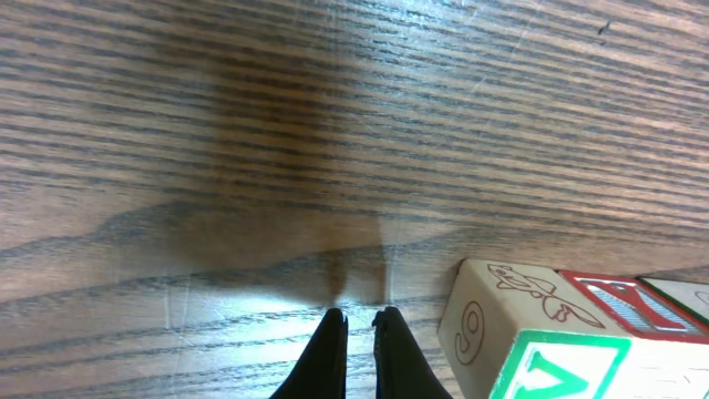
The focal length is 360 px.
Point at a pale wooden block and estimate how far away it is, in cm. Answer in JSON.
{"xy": [535, 345], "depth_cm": 7.6}
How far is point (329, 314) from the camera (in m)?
0.088
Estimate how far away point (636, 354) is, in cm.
8.0
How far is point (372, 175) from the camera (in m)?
0.090
